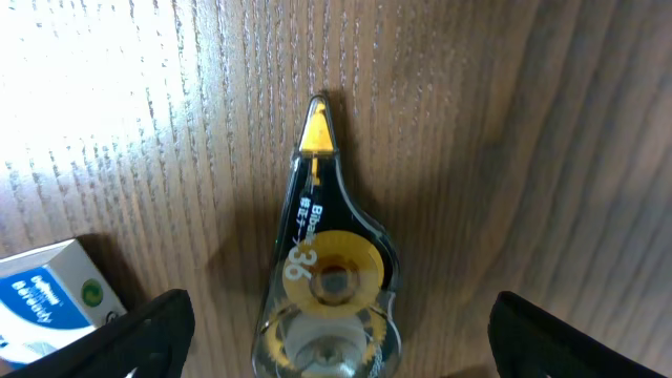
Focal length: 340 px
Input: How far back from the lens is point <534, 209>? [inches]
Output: 4.3 inches
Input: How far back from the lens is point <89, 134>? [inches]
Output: 3.4 inches
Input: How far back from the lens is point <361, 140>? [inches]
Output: 3.7 inches
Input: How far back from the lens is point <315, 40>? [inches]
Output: 3.3 inches
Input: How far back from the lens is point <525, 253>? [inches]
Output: 4.5 inches
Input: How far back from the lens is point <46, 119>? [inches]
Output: 3.3 inches
